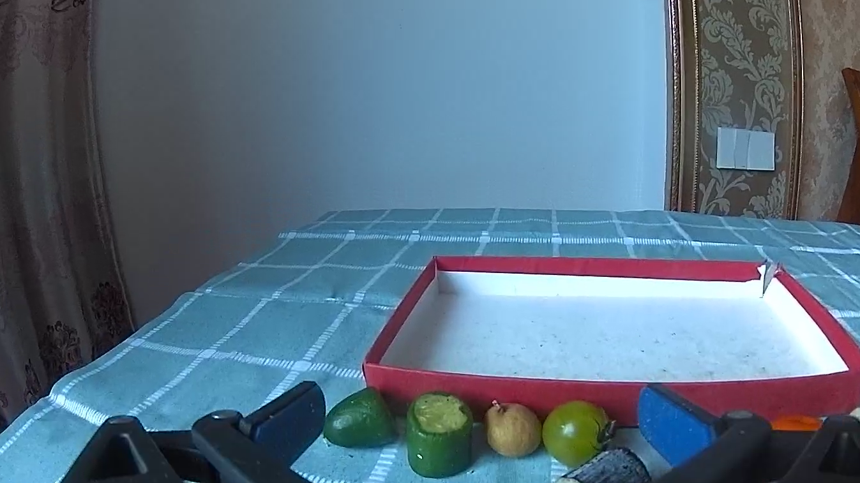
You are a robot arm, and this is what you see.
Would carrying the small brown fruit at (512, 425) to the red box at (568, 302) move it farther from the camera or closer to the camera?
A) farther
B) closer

A

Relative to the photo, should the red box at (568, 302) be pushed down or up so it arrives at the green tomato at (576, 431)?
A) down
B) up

A

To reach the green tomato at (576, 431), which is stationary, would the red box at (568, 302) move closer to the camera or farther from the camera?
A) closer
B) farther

A

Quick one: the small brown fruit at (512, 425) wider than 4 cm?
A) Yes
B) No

B

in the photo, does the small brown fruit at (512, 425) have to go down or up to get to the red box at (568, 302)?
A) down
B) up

B

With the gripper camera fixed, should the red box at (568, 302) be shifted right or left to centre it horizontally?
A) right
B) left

B

